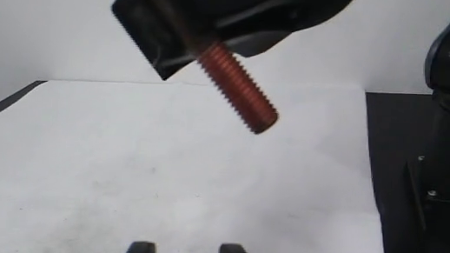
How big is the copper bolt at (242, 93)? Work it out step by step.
Real span ≈ 2.7 cm
Edges: (207, 48), (269, 127)
Span in pixels = sqrt((269 - 207)^2 + (127 - 48)^2) = 100 px
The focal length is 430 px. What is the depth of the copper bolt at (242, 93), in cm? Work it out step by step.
Depth = focal length * real span / span in pixels = 430 * 2.7 / 100 = 11.6 cm
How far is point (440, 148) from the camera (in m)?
0.401
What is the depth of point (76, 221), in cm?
44.7
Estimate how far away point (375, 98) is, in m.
0.639
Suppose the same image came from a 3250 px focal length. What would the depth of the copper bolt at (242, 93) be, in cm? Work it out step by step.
Depth = focal length * real span / span in pixels = 3250 * 2.7 / 100 = 87.8 cm
